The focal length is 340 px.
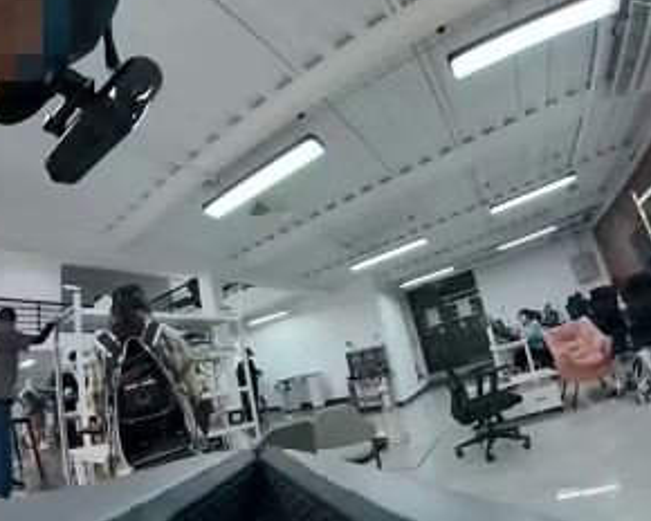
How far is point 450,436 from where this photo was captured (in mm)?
3381

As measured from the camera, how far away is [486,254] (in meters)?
5.586

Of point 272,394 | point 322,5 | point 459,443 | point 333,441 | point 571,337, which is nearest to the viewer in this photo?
point 322,5

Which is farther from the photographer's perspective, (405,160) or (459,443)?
(405,160)

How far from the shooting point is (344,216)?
4.373 meters

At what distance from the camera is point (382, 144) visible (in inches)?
130.60

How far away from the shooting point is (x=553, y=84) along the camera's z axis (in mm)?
2898

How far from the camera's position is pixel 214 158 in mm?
2595

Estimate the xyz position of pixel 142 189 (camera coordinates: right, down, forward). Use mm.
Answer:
(-1697, -696, 2867)

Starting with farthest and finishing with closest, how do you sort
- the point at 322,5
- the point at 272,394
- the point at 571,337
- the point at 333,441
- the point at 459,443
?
the point at 272,394 > the point at 571,337 > the point at 459,443 > the point at 333,441 > the point at 322,5

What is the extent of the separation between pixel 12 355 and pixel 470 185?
220.69 inches

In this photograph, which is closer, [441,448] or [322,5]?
[322,5]

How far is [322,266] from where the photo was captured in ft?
16.621

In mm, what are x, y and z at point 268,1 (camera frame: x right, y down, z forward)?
(-266, -1464, 1649)

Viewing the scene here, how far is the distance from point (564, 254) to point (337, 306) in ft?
12.251

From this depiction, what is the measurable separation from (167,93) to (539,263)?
565.5 centimetres

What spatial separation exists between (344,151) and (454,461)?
2988mm

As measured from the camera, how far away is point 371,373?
189.73 inches

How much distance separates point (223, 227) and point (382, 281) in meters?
2.580

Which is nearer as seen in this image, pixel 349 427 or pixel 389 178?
pixel 349 427

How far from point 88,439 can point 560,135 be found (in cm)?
581.8

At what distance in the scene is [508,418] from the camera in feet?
11.055

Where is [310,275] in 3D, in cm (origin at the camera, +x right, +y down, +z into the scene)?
(-21.0, 21.5, 501.3)
